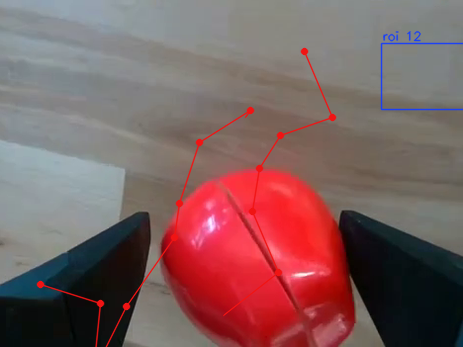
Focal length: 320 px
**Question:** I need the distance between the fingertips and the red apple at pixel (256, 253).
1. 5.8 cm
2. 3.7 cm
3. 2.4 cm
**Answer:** 3

